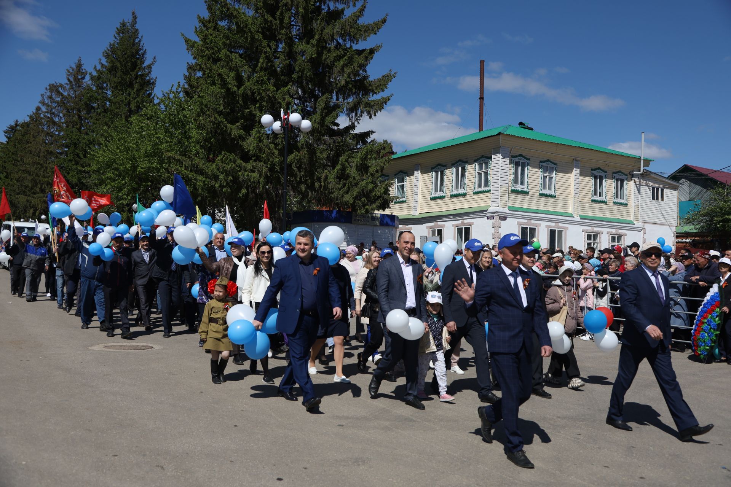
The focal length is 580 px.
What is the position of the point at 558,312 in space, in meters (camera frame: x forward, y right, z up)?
(8.42, 2.80, -1.01)

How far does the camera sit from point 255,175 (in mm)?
25719

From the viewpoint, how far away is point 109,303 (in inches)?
459

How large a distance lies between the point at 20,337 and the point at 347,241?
17.5 m

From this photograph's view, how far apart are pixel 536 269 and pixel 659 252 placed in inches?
145

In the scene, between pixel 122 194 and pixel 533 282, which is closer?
pixel 533 282

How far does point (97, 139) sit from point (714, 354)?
46955 mm

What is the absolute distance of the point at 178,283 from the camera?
1202 cm

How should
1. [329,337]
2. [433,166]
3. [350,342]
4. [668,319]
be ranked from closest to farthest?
[668,319]
[329,337]
[350,342]
[433,166]

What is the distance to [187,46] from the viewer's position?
34469 millimetres

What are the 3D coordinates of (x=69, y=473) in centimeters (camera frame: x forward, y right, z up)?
(432, -221, -172)

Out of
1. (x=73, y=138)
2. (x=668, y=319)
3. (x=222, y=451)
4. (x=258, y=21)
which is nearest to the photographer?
(x=222, y=451)

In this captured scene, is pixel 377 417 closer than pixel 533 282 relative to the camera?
No

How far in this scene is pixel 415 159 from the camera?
34875 mm

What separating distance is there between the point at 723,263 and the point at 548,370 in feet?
14.5

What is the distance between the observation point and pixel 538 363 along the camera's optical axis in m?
7.57

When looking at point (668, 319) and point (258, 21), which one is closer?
point (668, 319)

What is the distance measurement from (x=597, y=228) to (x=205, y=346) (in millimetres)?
29120

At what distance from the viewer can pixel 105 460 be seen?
4.62 m

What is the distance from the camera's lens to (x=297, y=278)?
6.74 metres

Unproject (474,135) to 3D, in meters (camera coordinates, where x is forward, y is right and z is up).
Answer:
(32.19, 6.04, 6.00)

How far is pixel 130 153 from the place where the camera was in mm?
35281

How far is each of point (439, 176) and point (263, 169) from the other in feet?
38.0
